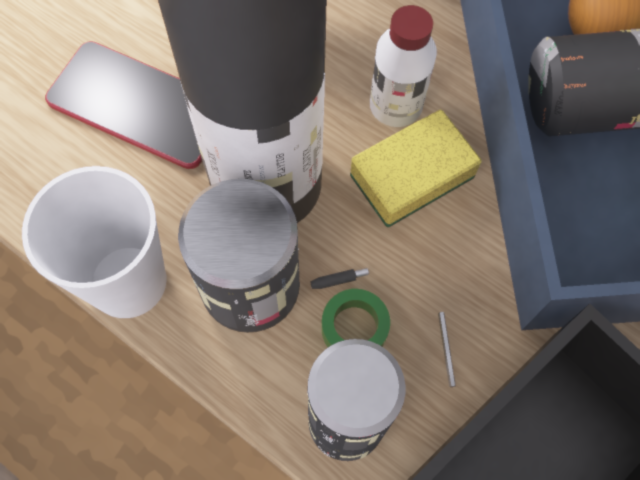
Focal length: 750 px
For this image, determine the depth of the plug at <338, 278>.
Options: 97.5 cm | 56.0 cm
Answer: 56.0 cm
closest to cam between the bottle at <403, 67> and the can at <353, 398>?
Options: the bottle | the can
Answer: the can
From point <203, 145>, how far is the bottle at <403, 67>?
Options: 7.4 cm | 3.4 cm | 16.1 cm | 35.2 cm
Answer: 16.1 cm
